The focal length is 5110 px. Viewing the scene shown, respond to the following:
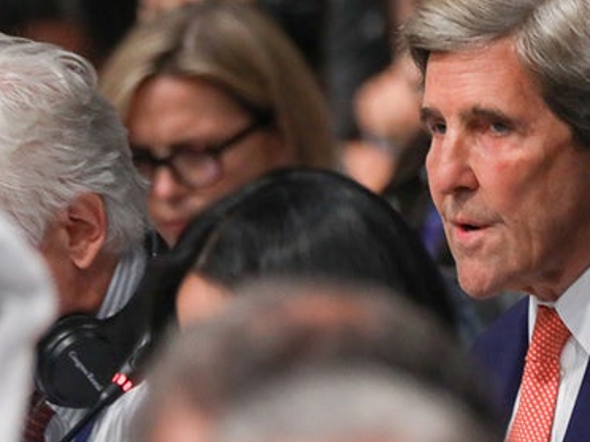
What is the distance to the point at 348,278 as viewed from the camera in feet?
22.2

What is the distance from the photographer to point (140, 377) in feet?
25.6

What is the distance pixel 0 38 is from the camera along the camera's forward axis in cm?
914

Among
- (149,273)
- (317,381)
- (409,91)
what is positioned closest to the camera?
(317,381)

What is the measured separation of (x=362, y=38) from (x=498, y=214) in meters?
6.27

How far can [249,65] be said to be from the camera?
9.98 m

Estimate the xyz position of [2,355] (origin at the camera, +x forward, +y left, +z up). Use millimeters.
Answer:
(5558, 318, -146)

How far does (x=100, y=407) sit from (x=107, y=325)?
0.26 m

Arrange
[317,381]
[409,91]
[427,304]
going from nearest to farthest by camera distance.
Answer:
[317,381]
[427,304]
[409,91]

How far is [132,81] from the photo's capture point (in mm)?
9937

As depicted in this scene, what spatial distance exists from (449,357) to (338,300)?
121 millimetres

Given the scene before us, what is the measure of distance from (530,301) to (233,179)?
5.76ft

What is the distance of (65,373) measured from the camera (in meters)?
7.82

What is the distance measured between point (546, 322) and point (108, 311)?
3.01 feet

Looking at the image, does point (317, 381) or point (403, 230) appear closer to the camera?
point (317, 381)

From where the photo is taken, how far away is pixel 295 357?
4712mm

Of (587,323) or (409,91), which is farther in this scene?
(409,91)

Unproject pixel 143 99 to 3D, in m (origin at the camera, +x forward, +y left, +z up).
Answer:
(9.93, 0.29, 0.24)

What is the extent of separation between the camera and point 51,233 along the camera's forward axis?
8361 mm

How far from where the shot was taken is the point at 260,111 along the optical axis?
32.6 feet

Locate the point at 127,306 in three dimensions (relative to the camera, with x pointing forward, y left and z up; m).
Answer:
(8.25, 0.27, -0.14)

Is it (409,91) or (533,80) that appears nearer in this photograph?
(533,80)

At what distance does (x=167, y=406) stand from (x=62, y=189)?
3.48 meters
